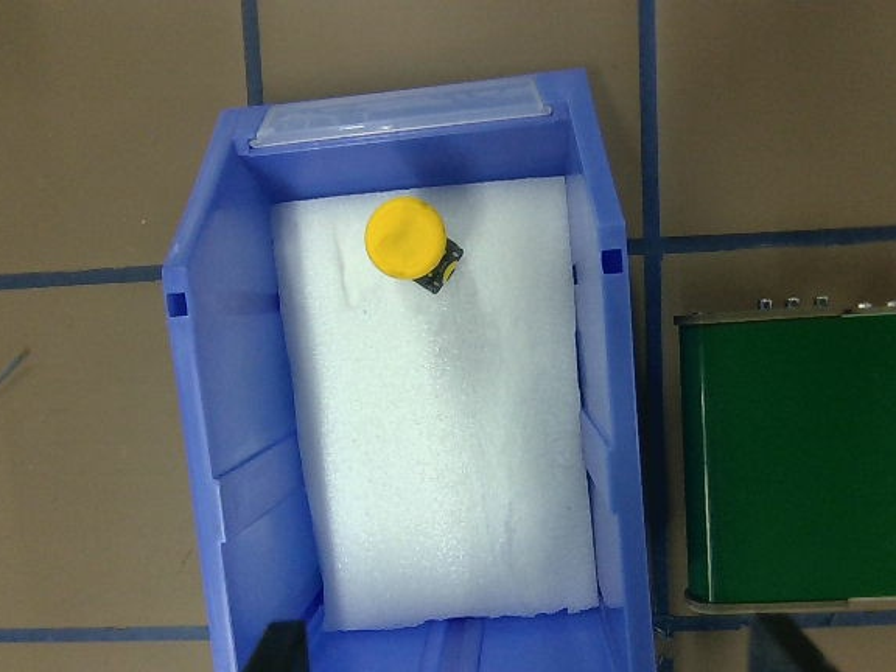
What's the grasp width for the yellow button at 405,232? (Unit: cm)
~3.7 centimeters.

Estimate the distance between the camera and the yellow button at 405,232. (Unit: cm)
~33.5 centimeters.

